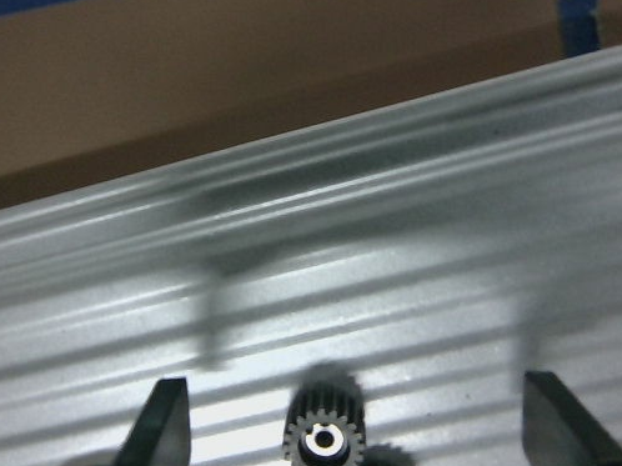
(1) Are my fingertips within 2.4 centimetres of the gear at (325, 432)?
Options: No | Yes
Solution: Yes
